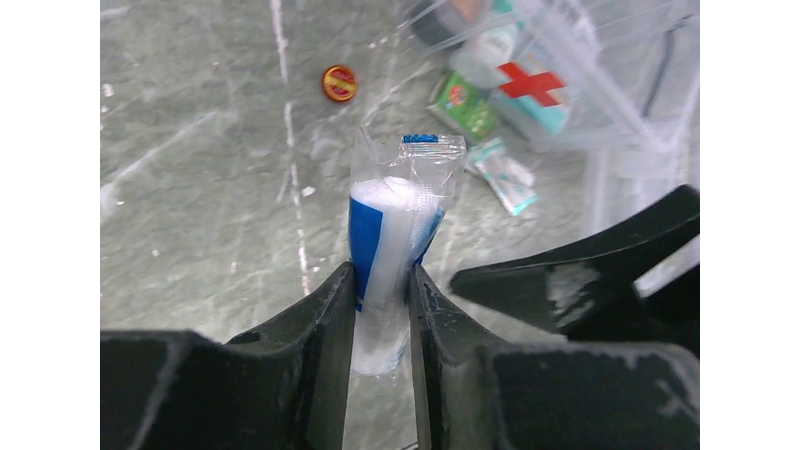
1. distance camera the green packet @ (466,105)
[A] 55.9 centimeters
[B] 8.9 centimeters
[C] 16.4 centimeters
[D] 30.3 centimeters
D
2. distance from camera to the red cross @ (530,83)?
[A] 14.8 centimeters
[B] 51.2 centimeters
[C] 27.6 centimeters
C
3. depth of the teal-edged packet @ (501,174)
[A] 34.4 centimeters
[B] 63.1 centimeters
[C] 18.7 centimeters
A
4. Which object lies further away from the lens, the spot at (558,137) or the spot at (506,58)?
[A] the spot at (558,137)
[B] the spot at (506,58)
A
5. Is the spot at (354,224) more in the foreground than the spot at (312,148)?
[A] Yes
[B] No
A
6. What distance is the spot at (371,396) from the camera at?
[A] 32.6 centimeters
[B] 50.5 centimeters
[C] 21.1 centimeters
A
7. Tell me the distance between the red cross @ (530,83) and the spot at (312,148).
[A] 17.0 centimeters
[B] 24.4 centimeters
A
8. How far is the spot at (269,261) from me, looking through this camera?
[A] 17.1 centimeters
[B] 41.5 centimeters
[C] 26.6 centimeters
C
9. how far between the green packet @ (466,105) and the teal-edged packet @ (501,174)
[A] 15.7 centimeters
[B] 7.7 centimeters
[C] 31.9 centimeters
B
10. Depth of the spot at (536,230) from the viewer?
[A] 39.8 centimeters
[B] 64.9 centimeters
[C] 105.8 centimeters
A
